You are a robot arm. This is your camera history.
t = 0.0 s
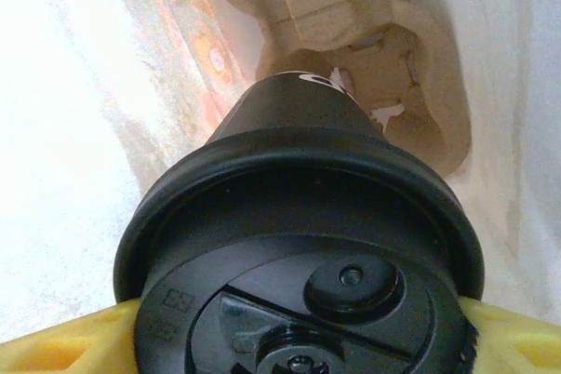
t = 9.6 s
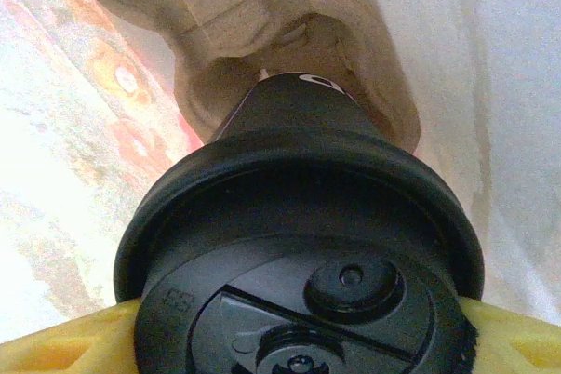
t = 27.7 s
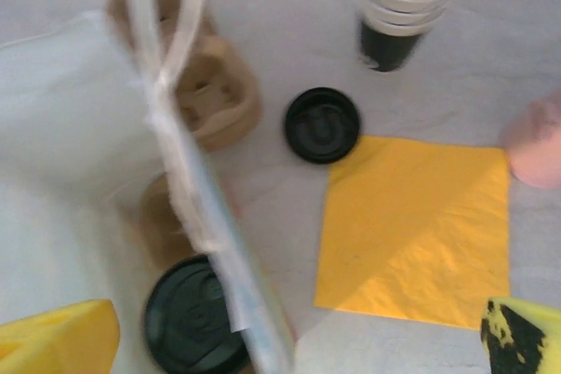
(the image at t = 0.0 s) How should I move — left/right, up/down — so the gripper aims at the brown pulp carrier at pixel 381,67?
right 4.5 centimetres and up 4.1 centimetres
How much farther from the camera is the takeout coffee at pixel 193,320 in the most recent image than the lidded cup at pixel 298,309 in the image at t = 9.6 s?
17.3 centimetres
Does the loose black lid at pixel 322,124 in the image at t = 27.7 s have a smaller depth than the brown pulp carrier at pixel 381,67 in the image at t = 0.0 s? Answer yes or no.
no
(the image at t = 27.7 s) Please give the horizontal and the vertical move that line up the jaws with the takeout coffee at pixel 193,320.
left 7.0 centimetres and down 12.2 centimetres
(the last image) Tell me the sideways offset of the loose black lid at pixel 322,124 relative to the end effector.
right 3.1 centimetres
